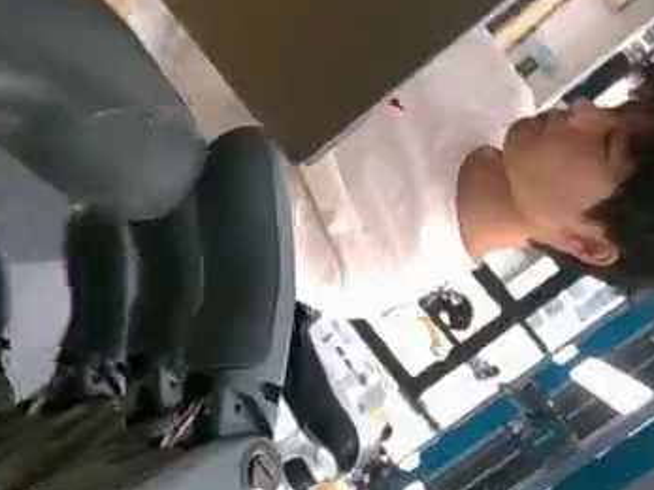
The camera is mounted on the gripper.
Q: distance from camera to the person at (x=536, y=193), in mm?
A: Depth: 988 millimetres.
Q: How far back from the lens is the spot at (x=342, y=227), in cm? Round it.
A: It's about 97 centimetres away.
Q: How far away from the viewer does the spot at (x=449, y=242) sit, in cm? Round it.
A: I'd say 103 centimetres.
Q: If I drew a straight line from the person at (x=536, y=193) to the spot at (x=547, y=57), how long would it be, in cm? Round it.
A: I get 233 centimetres.
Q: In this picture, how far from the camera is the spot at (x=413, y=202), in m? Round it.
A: The camera is 1.00 metres from the spot at (x=413, y=202).
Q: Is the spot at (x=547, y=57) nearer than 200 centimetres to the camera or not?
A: no
